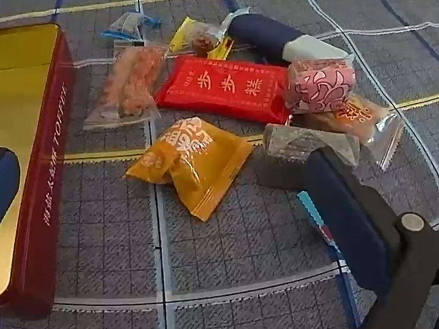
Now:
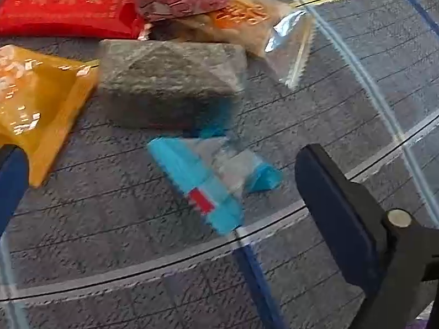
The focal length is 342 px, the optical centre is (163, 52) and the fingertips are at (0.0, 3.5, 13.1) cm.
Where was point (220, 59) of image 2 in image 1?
[344, 145]
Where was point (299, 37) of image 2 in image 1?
[391, 134]
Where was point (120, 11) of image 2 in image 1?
[271, 103]
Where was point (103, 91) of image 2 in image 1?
[267, 158]
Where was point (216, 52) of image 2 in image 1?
[342, 139]
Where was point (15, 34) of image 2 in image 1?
[184, 108]
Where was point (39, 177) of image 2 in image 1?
[207, 215]
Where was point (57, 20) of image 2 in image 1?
[221, 103]
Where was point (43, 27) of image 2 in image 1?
[209, 106]
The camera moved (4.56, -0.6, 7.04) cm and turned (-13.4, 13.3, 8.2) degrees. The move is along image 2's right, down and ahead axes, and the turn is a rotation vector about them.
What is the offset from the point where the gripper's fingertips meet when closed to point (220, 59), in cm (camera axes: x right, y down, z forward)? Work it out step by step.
In image 1: (344, 145)
Lens distortion: too large to triangulate
Depth ~ 13.9 cm
Right of the camera = (x - centre x) * depth / focal length = (220 - 163) * 13.9 / 342 = 2.3 cm
Down from the camera = (y - centre y) * depth / focal length = (59 - 52) * 13.9 / 342 = 0.3 cm
Offset = (right, down, depth) - fingertips = (2.3, 0.3, 13.9) - (0.0, 3.5, 13.1) = (2.3, -3.2, 0.8) cm
Between the fingers? no
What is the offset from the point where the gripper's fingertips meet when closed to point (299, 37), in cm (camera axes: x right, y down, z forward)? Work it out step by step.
In image 1: (391, 134)
Lens distortion: too large to triangulate
Depth ~ 17.8 cm
Right of the camera ~ 7.5 cm
Down from the camera ~ -0.8 cm
Offset = (right, down, depth) - fingertips = (7.5, -0.8, 17.8) - (0.0, 3.5, 13.1) = (7.5, -4.3, 4.7) cm
Between the fingers? no
